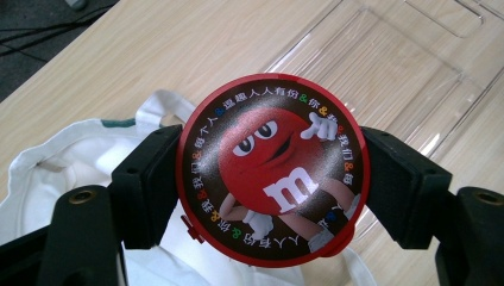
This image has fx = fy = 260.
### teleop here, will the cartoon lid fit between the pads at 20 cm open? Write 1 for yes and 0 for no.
1

